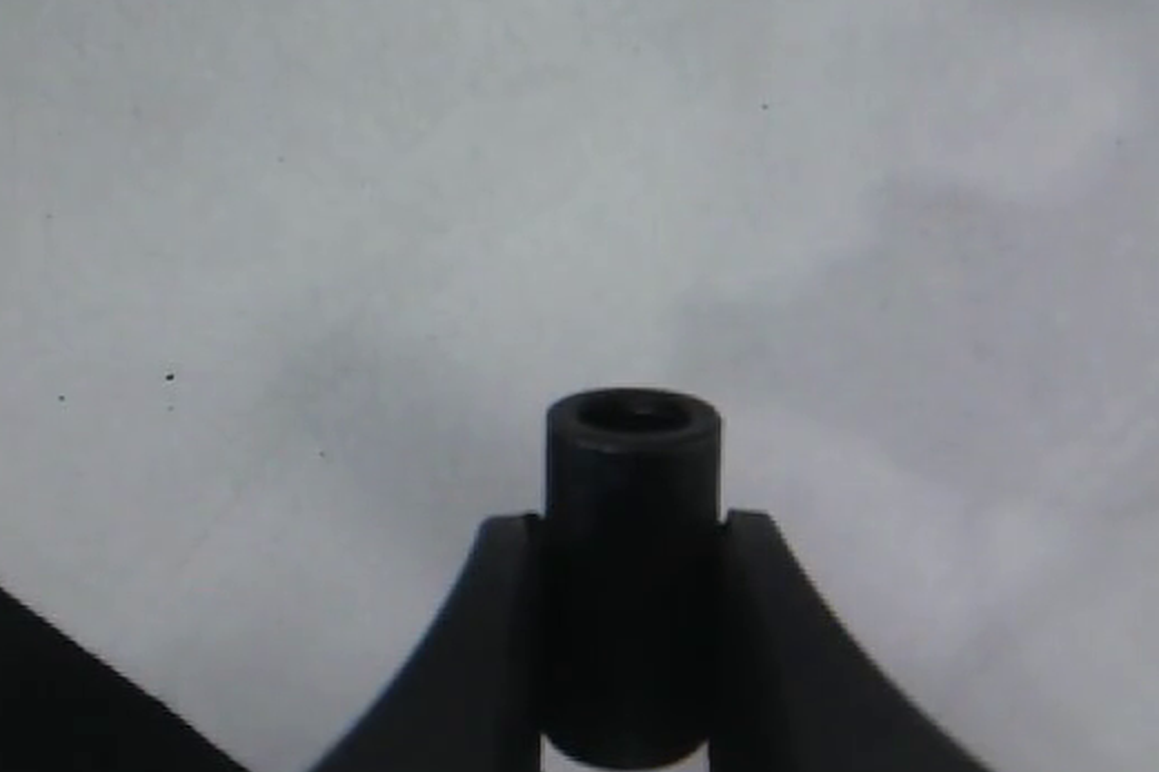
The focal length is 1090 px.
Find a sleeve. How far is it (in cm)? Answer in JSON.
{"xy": [630, 575], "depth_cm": 10.9}
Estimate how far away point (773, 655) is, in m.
0.086
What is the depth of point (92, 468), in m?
0.235
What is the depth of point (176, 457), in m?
0.236
